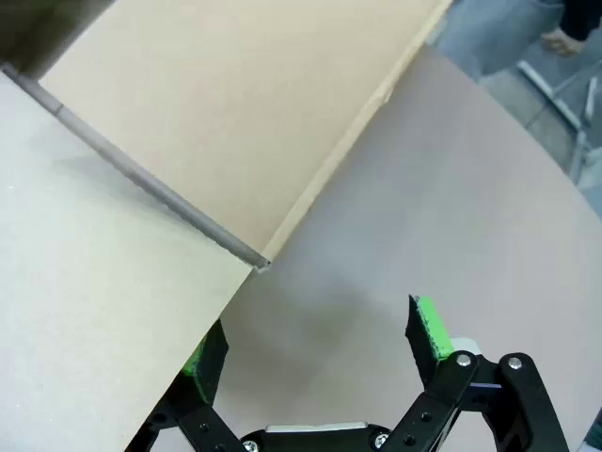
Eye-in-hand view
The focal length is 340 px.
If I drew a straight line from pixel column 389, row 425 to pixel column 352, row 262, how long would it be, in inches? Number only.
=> 5.5
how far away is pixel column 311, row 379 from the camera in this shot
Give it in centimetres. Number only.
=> 24.3
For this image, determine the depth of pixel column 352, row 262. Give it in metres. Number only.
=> 0.256
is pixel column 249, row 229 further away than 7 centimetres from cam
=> yes
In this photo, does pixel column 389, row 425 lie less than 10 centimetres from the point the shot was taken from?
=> no
